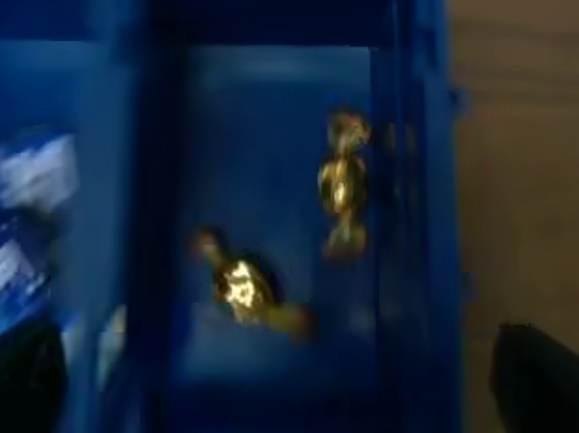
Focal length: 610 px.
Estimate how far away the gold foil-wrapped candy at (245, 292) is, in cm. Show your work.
Real span: about 5.1 cm
Opposite edges: (195, 247), (295, 336)
Apparent span = sqrt((295 - 195)^2 + (336 - 247)^2) = 134 px
Distance = focal length * real span / apparent span = 610 * 5.1 / 134 = 23.2 cm
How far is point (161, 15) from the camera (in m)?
0.217
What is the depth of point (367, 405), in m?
0.224
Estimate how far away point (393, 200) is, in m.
0.209
